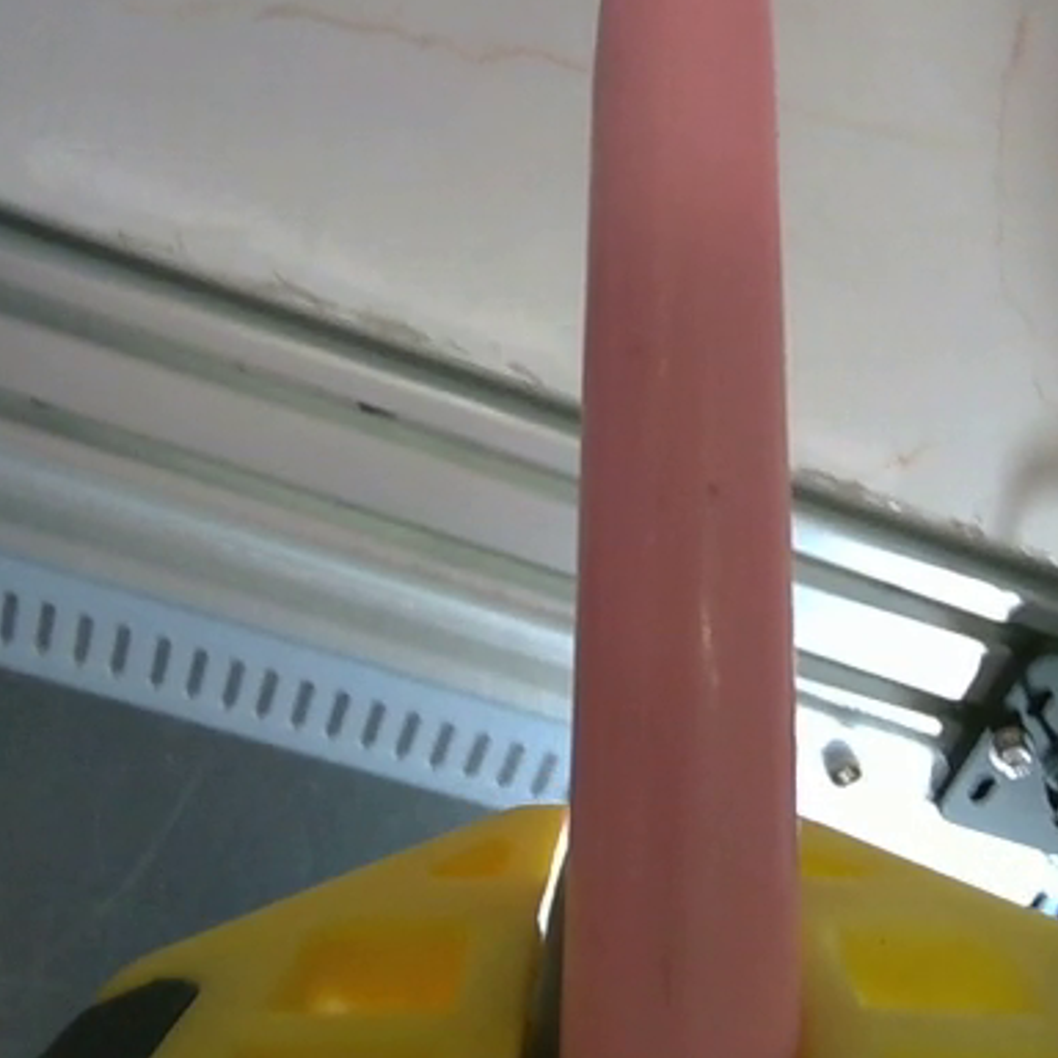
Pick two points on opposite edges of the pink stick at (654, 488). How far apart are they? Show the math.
True size ≈ 1.2 cm
Opposite edges: (581, 487), (785, 492)
Apparent size = √((785 - 581)² + (492 - 487)²) = 204 px
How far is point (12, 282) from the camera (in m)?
0.270
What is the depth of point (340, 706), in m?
0.327
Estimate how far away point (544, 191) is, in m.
0.262
